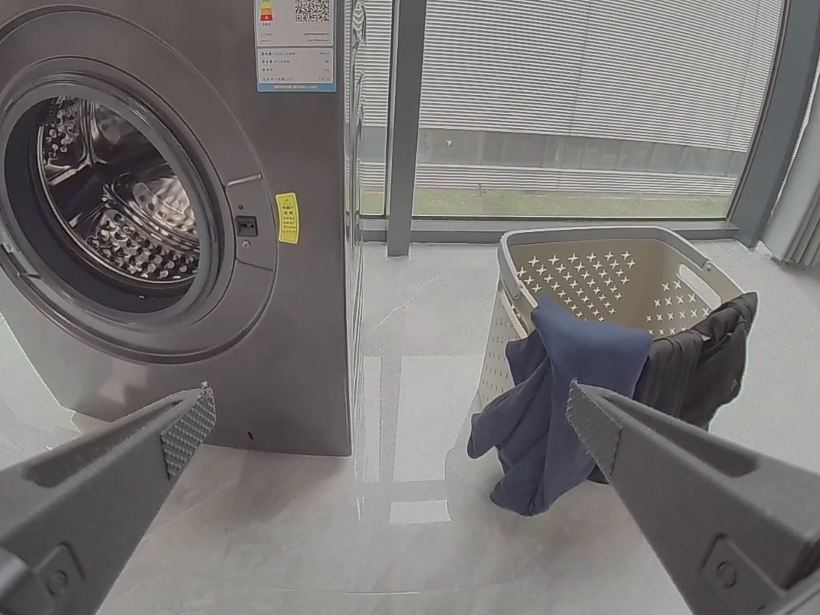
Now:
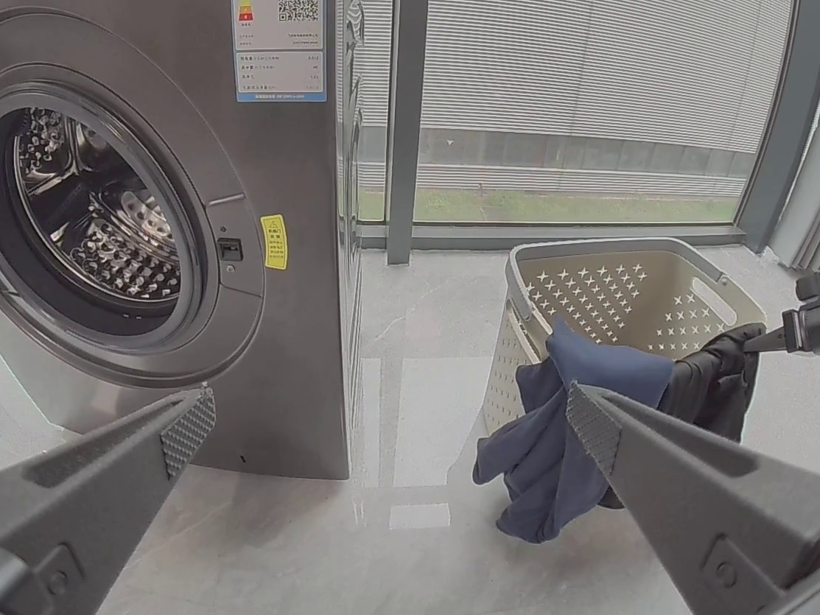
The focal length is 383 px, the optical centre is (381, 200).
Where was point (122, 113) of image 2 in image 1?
[150, 101]
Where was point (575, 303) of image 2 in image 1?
[565, 288]
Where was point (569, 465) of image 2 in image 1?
[556, 435]
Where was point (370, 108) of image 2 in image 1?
[371, 109]
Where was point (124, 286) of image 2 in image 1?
[136, 272]
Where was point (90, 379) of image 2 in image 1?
[104, 358]
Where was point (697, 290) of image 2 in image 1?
[683, 277]
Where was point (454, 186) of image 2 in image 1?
[454, 186]
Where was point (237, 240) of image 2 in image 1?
[253, 217]
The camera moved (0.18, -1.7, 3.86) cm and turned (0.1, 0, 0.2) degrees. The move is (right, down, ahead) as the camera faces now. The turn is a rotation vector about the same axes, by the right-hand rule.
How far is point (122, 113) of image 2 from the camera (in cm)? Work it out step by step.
Same point in image 1: (150, 101)
Lens distortion: too large to triangulate
Depth by eye ≈ 28.1 cm
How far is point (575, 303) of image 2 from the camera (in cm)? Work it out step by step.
Same point in image 1: (565, 288)
Lens distortion: too large to triangulate
Depth by eye ≈ 62.5 cm
